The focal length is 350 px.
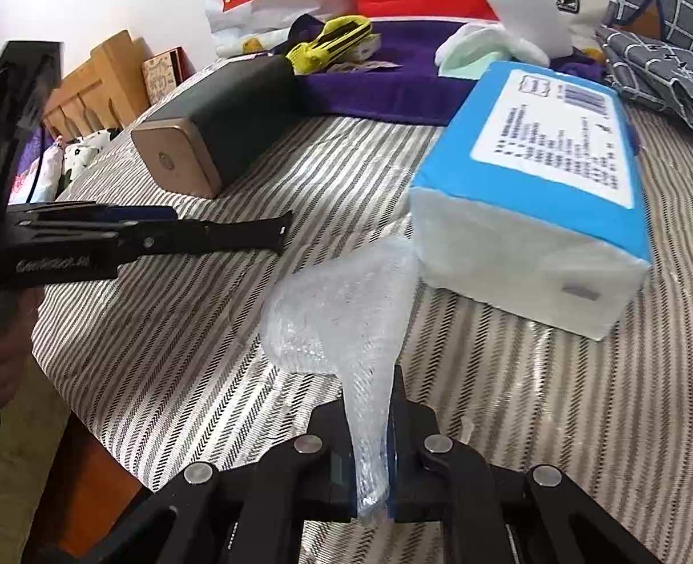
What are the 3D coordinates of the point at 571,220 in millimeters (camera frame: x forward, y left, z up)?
(93, -70, 20)

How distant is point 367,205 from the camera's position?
201mm

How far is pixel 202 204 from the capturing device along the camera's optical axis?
9.32 inches

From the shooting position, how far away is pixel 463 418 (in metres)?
0.123

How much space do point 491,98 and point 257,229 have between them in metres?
0.145

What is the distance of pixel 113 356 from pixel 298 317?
0.411ft

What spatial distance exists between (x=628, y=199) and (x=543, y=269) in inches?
1.70

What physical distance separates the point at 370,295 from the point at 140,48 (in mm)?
1092

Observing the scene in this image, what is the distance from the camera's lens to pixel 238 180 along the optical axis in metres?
0.247

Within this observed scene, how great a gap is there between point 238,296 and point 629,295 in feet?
0.584

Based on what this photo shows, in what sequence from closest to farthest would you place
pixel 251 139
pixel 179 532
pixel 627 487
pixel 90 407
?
pixel 179 532 < pixel 627 487 < pixel 90 407 < pixel 251 139

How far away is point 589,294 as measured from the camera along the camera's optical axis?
4.16 inches

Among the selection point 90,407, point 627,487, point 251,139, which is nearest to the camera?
point 627,487

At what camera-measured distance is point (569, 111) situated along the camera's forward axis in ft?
0.430

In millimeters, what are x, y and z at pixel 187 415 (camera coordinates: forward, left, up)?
(144, 75, -61)

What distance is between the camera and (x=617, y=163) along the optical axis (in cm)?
10.4

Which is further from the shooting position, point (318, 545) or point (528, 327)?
point (528, 327)

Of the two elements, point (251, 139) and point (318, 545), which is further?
point (251, 139)

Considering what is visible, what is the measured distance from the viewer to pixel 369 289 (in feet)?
0.464

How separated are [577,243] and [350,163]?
6.68 inches

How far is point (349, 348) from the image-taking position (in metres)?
0.127

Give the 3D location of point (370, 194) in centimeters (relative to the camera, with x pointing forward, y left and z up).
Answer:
(20.7, -1.4, 5.3)

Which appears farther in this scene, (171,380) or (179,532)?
(171,380)
